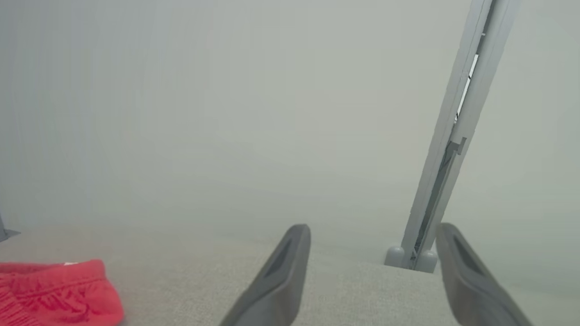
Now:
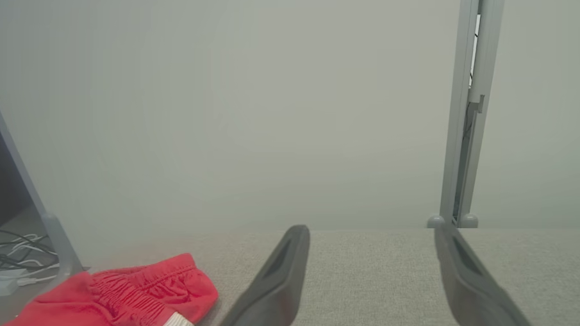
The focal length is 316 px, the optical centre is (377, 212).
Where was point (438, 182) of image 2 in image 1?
[405, 213]
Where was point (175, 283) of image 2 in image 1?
[72, 295]
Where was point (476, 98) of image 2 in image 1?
[458, 139]
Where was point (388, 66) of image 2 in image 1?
[377, 88]
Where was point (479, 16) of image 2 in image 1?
[476, 57]
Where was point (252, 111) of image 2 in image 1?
[225, 102]
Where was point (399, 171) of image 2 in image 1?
[368, 195]
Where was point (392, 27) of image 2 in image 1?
[388, 50]
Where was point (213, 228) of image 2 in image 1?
[159, 216]
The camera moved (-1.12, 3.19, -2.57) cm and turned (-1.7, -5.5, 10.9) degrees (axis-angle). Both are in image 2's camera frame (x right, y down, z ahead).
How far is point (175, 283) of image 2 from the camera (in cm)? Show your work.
Same point in image 1: (72, 295)
Lens distortion: too large to triangulate
Estimated depth ≈ 27.1 cm
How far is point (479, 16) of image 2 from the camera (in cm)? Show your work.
Same point in image 1: (476, 57)
Lens distortion: small
With the camera's turn undone = (476, 57) rotated by (1.7, 5.5, -10.9) degrees = (478, 20)
Parallax in y = 20 - 16 = 4 px, too small to triangulate
Estimated depth ≈ 54.9 cm
